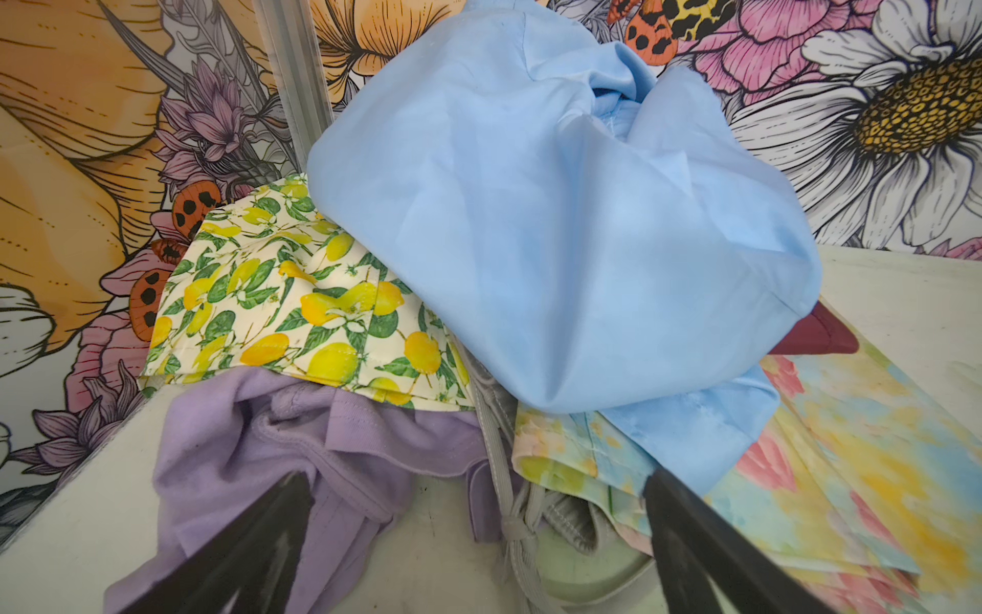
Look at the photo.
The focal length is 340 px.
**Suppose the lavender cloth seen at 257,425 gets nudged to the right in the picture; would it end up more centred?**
yes

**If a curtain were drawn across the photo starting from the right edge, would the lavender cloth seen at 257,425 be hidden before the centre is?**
no

